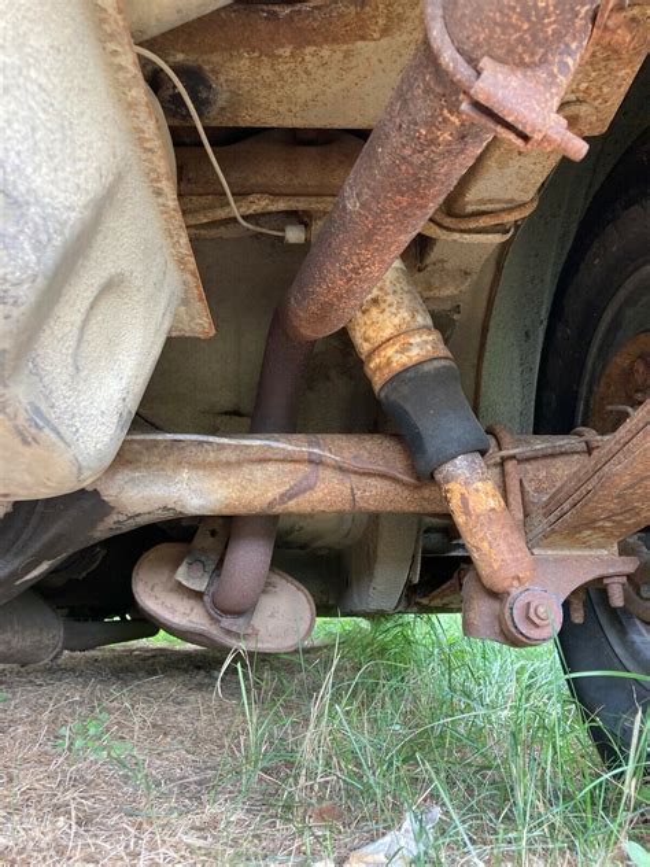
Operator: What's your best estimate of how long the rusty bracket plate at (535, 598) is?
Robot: 0.18 m
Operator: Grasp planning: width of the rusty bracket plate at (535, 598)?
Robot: 0.08 m
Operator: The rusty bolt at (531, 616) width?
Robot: 0.05 m
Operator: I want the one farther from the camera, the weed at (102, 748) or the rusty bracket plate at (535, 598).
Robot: The weed
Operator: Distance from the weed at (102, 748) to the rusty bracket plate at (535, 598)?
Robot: 0.53 m
